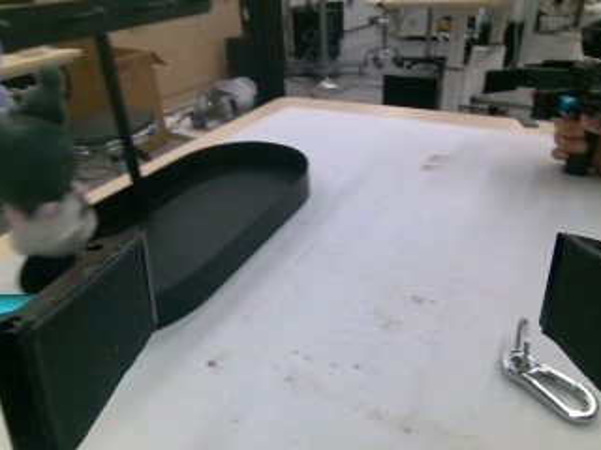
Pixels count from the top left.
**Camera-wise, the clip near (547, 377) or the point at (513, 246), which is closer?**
the clip near (547, 377)

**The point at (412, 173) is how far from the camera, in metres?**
around 0.459 m

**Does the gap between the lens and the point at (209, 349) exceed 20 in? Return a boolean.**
false

